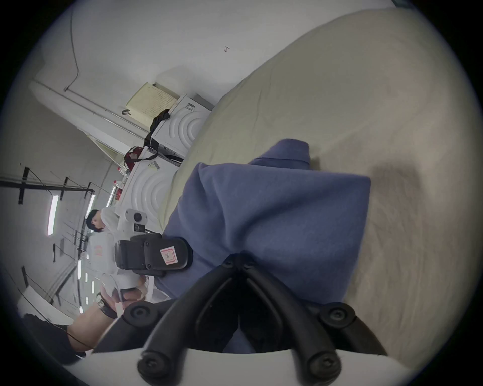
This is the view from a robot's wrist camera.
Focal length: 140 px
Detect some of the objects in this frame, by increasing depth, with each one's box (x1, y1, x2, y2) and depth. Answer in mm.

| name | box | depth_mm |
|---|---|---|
| red bag | [124, 147, 143, 171] | 871 |
| white washing machine | [115, 147, 179, 233] | 946 |
| white washing machine | [151, 94, 211, 158] | 1067 |

